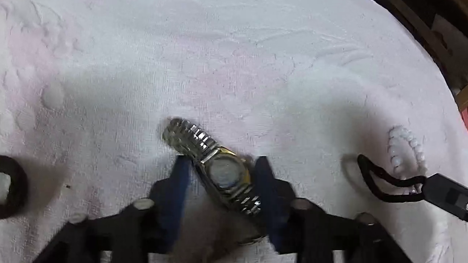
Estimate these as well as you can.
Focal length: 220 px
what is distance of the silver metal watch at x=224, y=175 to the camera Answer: Depth: 11 centimeters.
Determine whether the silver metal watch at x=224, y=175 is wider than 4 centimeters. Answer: No.
